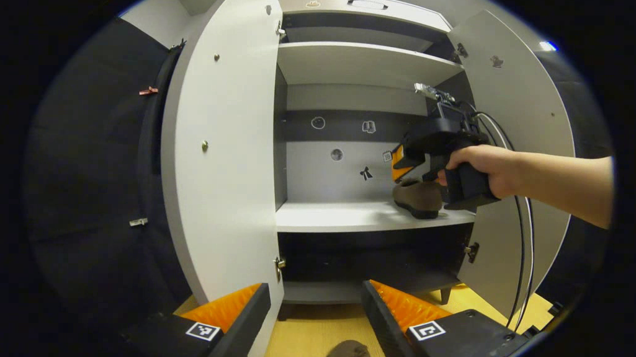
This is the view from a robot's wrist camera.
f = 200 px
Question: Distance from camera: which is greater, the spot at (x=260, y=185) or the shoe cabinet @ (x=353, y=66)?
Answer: My answer is the shoe cabinet @ (x=353, y=66).

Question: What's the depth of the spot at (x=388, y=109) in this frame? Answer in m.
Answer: Approximately 0.619 m.

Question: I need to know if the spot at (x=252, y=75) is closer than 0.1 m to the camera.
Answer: No.

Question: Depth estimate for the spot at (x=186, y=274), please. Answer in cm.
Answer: Looks like 11.1 cm.

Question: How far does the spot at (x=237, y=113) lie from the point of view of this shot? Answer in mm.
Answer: 199 mm, roughly.

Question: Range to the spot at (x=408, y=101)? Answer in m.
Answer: I'd estimate 0.616 m.

